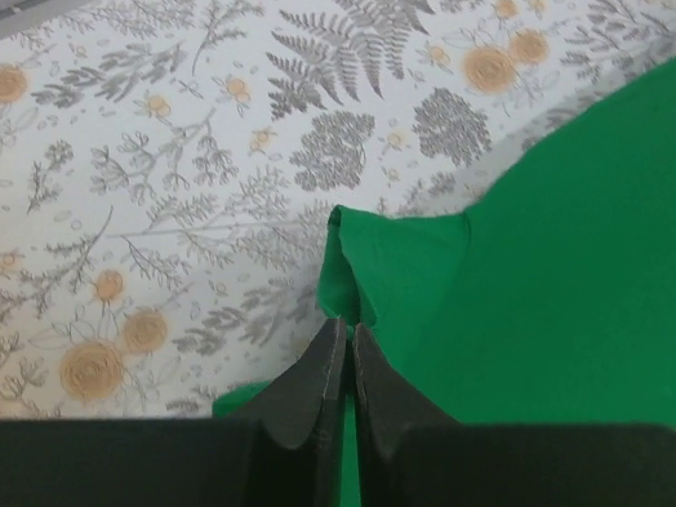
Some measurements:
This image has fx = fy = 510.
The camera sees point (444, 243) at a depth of 0.332m.
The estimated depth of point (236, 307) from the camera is 0.341m.
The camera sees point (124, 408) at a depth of 0.322m.
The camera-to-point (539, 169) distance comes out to 0.352m.
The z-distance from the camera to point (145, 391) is 0.325m.
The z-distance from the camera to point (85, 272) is 0.339m.
